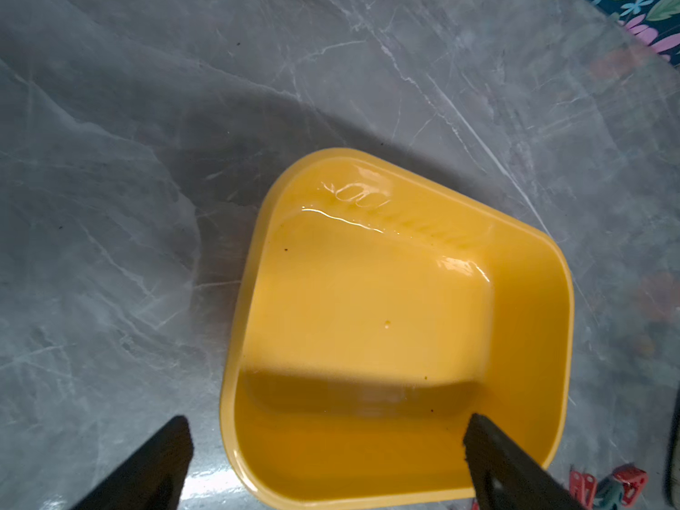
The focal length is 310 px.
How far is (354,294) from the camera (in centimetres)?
22.4

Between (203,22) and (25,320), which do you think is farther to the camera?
(203,22)

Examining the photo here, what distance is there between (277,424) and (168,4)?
24.9cm

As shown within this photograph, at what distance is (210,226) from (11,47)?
0.12m

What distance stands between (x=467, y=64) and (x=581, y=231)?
233mm

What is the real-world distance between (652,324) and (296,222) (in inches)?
21.17

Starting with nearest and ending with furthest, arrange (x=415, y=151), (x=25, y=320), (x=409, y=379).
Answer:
(x=25, y=320), (x=409, y=379), (x=415, y=151)

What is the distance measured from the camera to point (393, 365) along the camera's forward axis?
0.23 meters

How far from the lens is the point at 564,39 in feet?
1.25

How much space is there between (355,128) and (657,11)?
537mm

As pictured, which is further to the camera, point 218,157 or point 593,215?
point 593,215

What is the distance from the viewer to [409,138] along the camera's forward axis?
0.26 metres

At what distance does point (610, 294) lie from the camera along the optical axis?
0.39 m

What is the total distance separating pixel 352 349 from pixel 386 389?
0.04 metres

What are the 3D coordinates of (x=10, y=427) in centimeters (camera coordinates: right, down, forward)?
(-15.7, 7.7, 14.3)

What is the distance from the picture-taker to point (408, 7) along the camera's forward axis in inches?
10.59

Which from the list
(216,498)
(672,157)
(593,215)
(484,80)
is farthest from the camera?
(672,157)

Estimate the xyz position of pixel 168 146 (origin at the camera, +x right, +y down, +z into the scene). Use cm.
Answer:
(-10.1, -5.9, 17.9)

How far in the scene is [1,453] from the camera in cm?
14.1

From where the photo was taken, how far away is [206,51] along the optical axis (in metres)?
0.19

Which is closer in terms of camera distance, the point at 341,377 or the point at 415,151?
the point at 341,377

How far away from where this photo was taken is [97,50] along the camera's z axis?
0.547ft

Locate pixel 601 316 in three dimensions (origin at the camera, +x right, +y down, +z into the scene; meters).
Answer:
(0.322, 0.072, 0.380)
